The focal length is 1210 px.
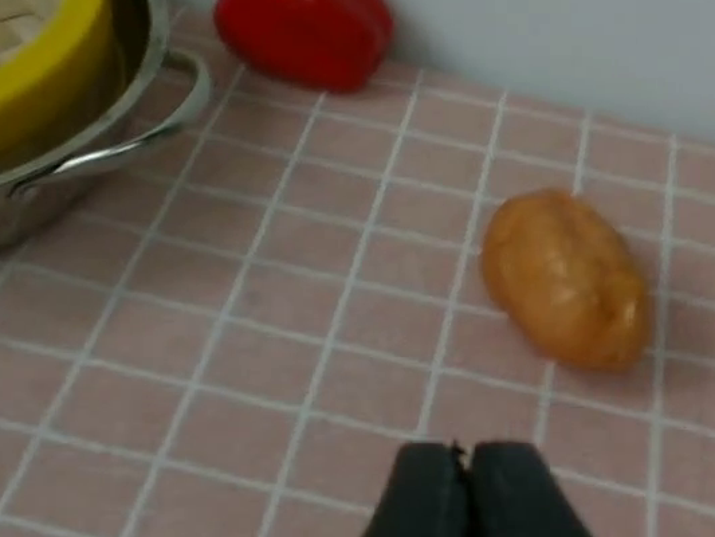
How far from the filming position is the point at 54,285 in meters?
0.54

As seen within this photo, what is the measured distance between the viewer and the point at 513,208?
1.755 ft

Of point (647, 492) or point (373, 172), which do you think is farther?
point (373, 172)

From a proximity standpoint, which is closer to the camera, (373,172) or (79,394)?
(79,394)

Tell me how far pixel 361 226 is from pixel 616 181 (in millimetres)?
141

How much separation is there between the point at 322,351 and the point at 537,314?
9.5cm

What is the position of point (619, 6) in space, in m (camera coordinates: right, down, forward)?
(0.138, -0.139, 0.632)

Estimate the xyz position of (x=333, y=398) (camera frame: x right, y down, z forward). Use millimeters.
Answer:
(-10, 54, 511)

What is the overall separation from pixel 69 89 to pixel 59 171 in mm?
45

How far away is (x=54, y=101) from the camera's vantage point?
0.52 metres

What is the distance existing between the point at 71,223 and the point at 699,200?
0.31 m

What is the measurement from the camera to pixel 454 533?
0.316 feet

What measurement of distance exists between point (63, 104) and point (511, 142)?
23.9cm

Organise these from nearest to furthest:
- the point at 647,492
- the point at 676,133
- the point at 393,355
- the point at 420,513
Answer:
the point at 420,513
the point at 647,492
the point at 393,355
the point at 676,133

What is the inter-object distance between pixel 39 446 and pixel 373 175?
0.22 metres

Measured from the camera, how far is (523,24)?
2.158ft

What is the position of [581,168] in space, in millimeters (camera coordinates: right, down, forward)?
(118, -53, 633)

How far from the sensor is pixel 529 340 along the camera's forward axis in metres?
0.54

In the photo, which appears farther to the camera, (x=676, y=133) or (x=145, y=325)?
(x=676, y=133)

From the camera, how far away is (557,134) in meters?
0.65

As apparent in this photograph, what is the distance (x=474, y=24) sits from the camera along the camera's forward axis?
66.8 cm

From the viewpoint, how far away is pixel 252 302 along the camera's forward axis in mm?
547

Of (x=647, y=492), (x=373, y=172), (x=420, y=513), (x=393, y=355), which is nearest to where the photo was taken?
(x=420, y=513)
